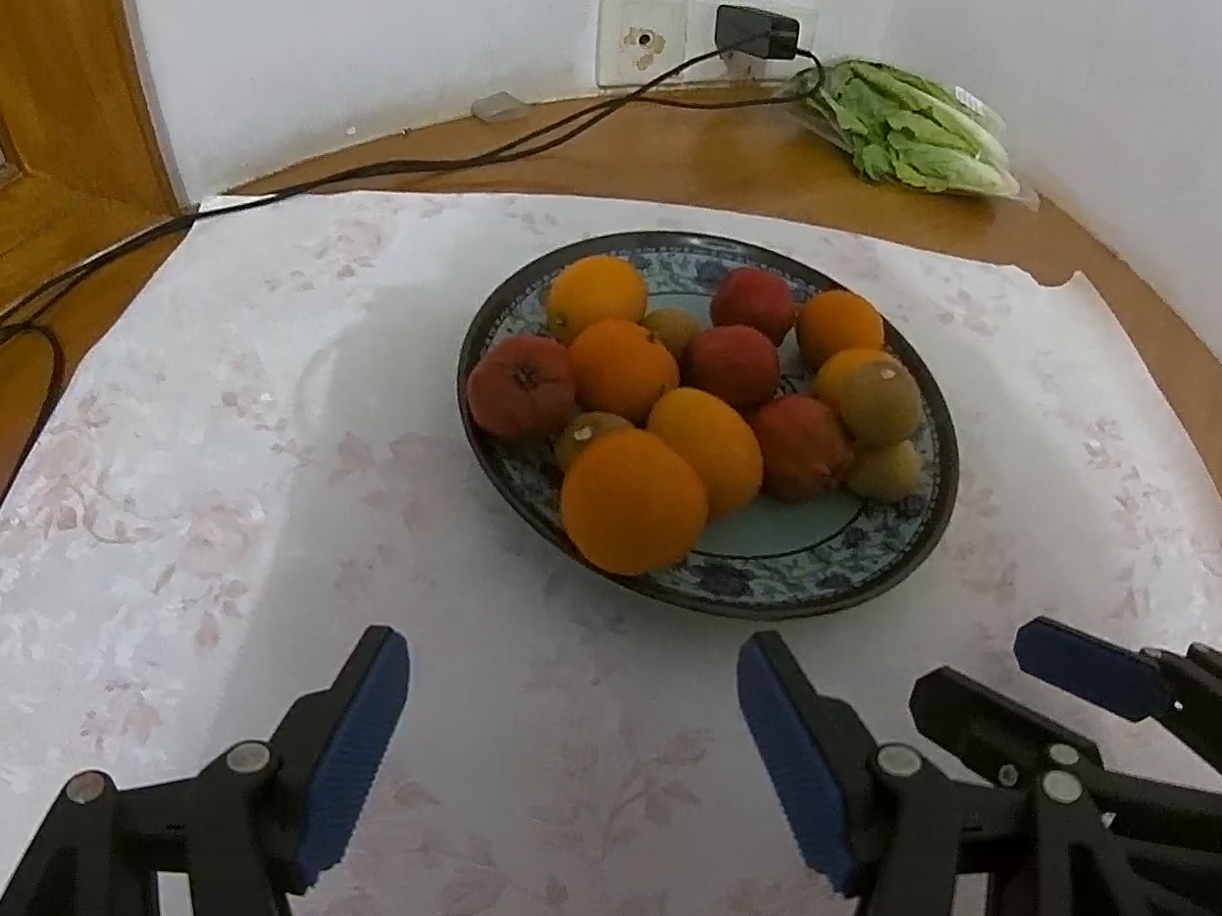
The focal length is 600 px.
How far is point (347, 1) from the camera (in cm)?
27.3
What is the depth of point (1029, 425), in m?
0.218
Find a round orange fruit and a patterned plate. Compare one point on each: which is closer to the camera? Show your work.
Round orange fruit: pixel (635, 508), depth ≈ 13.5 cm
Patterned plate: pixel (771, 562), depth ≈ 16.8 cm
Comparison: 13.5 < 16.8
Closer to the camera: round orange fruit
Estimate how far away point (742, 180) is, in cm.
34.0
